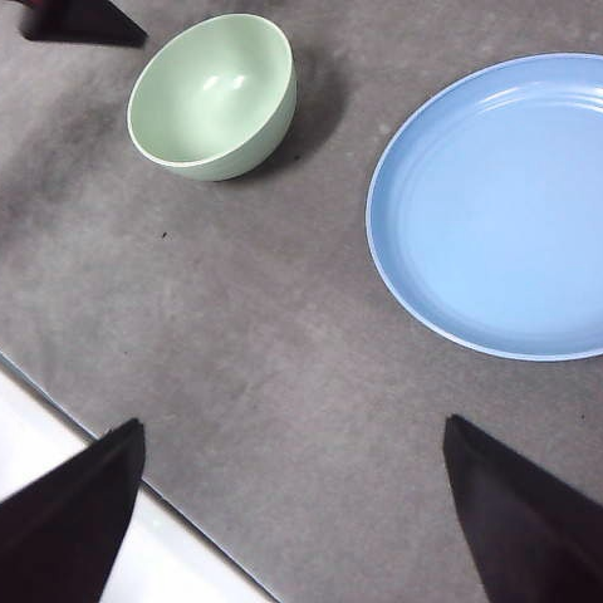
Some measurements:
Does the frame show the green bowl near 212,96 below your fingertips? No.
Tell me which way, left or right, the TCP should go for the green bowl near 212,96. Looks like left.
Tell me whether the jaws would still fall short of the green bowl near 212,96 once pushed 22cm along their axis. Yes.
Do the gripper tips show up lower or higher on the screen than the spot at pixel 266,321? The gripper tips are lower in the 2D image.
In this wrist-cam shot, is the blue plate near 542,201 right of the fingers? Yes.
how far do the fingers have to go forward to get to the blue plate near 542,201 25cm.
